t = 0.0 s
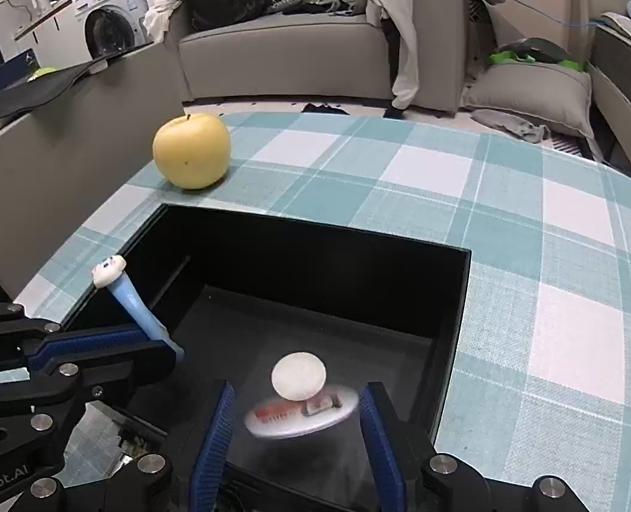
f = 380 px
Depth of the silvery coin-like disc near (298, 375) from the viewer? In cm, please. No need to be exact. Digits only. 20
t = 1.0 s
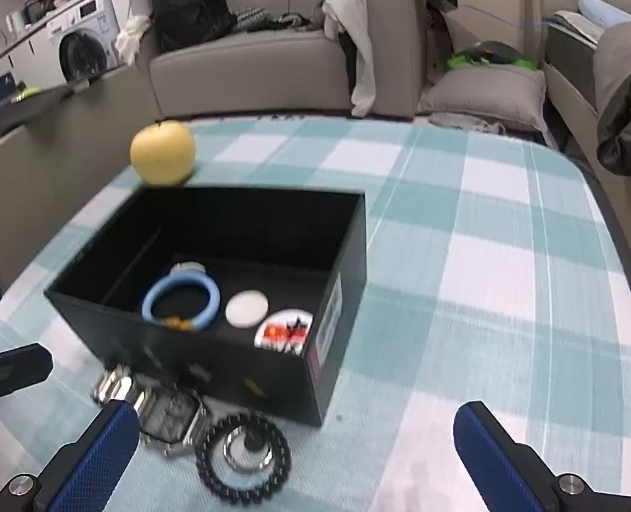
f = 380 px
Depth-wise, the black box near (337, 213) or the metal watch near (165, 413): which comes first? metal watch
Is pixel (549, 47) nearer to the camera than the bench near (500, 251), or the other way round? bench near (500, 251)
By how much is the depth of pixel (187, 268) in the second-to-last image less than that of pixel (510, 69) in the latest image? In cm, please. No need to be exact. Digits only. 98
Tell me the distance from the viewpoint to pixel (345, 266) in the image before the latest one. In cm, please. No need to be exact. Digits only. 19
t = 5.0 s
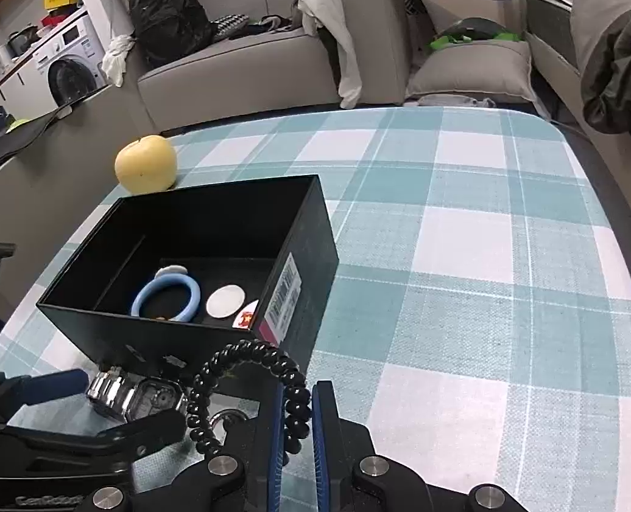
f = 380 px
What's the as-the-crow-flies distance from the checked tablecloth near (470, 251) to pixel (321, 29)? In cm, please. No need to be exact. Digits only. 117
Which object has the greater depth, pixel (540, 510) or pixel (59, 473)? pixel (540, 510)
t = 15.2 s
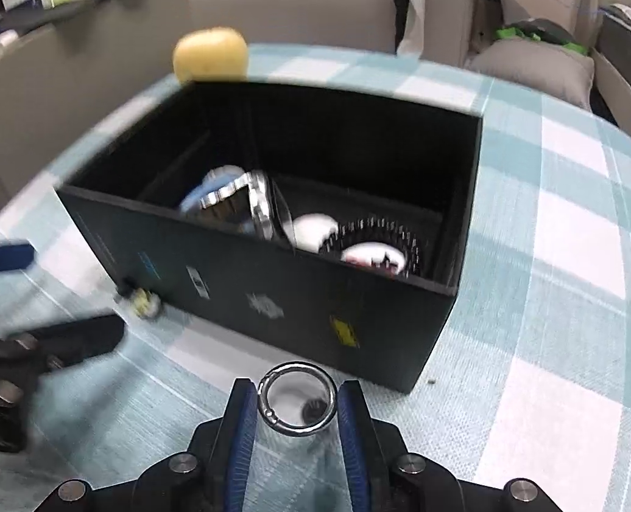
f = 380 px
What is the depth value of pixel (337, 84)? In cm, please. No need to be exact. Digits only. 36
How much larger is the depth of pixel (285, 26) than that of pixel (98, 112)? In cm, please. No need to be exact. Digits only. 88
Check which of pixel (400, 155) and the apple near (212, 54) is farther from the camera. apple near (212, 54)
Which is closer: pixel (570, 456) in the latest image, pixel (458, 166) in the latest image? pixel (570, 456) in the latest image
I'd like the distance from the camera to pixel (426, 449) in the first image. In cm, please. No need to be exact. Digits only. 8
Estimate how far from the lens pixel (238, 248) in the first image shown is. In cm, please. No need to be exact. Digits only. 21
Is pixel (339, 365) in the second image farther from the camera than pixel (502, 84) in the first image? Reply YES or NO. NO
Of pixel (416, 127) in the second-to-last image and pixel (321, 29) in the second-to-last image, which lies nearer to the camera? pixel (416, 127) in the second-to-last image
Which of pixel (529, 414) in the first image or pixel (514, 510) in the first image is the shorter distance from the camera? pixel (514, 510) in the first image
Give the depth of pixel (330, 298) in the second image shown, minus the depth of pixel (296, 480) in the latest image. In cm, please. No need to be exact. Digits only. 4
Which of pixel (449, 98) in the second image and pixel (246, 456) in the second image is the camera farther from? pixel (449, 98) in the second image
